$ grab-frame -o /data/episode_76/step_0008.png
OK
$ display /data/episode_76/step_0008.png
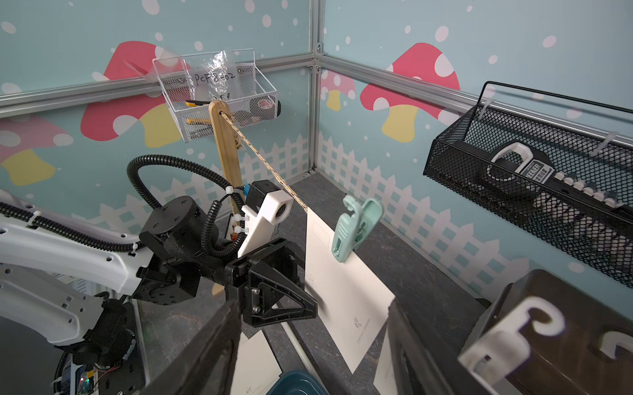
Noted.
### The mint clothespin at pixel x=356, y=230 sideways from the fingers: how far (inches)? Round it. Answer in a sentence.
The lateral offset of the mint clothespin at pixel x=356, y=230 from the gripper fingertips is 1 inch right.

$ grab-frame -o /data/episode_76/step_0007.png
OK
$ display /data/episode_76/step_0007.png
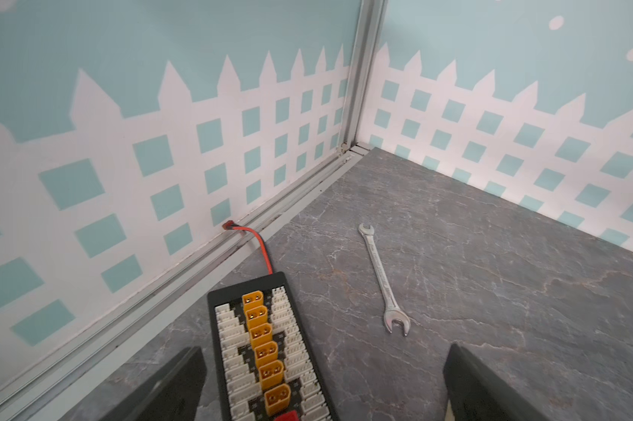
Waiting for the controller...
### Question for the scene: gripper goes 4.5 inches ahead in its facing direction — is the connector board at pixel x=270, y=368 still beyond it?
no

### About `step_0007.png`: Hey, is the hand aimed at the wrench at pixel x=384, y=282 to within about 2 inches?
no

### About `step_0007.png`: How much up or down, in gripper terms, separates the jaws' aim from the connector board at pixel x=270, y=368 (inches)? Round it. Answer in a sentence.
The vertical component of the connector board at pixel x=270, y=368's offset from the gripper axis, in the wrist image, is 3 inches down.

